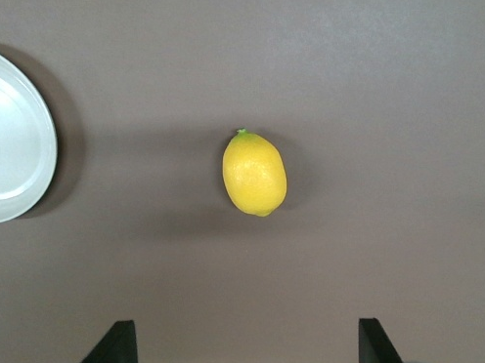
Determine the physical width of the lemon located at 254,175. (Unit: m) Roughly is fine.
0.06 m
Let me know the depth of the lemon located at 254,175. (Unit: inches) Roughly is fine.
14 in
